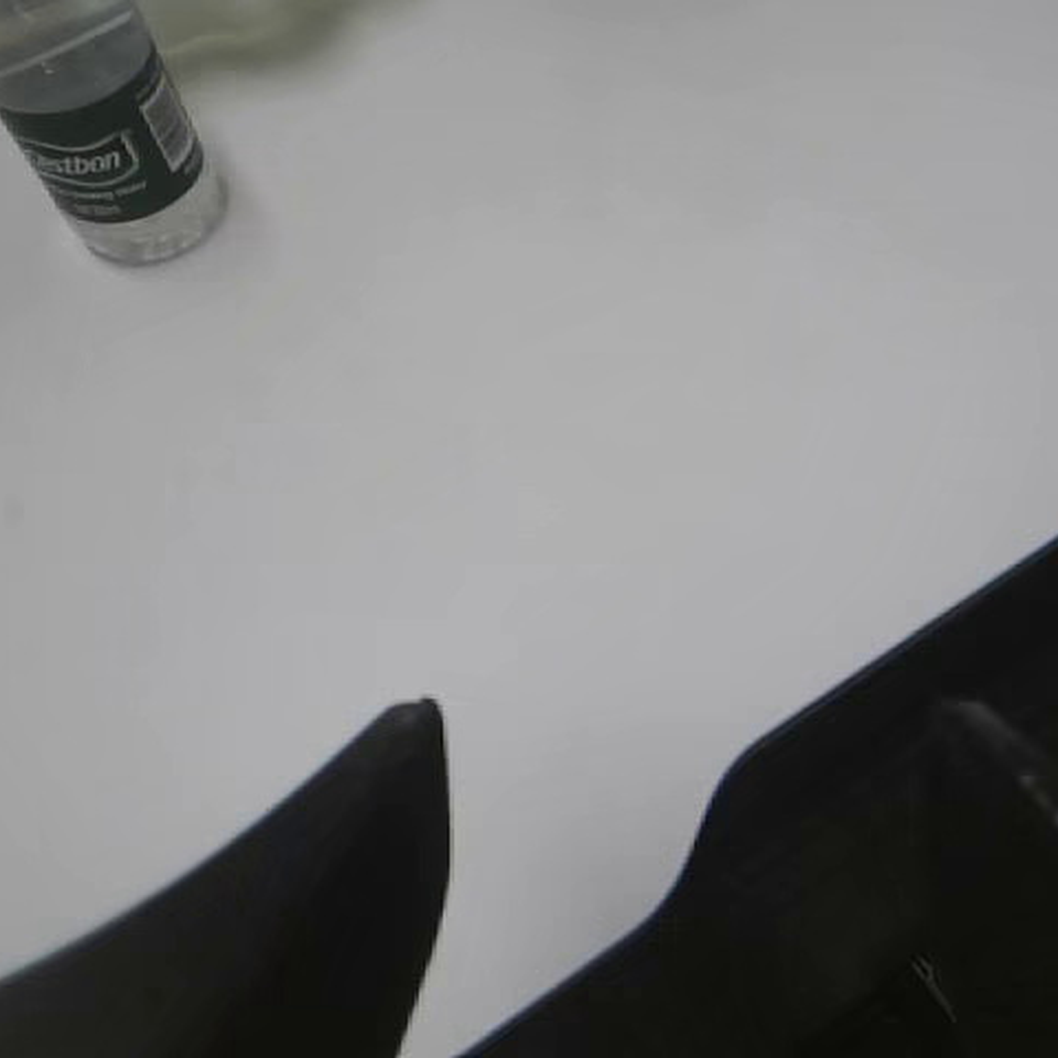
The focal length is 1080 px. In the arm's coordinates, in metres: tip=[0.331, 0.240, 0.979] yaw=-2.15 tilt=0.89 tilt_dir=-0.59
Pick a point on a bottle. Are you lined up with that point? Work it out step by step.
Bottle: pixel (69, 71)
Where the gripper would land if lowered straight down: (656, 977)
Error right in the picture ≈ -0.197 m
Error up in the picture ≈ 0.266 m
Picture right, in the arm's axes = (cos(yaw), sin(yaw)) = (cos(-2.15), sin(-2.15)) = (-0.547, -0.837)
Picture up, in the arm's axes = (-sin(yaw), cos(yaw)) = (0.837, -0.547)
Move = error right * picture right + error up * picture up = -0.197 * (-0.547, -0.837) + 0.266 * (0.837, -0.547) = (0.330, 0.019) m
Target = tip + move = (0.331, 0.240) + (0.330, 0.019) = (0.661, 0.259) m
Distance to move = sqrt(0.330^2 + 0.019^2) = 0.331 m
Lined up (within 0.02 m)? 0.331 >= 0.02, so no
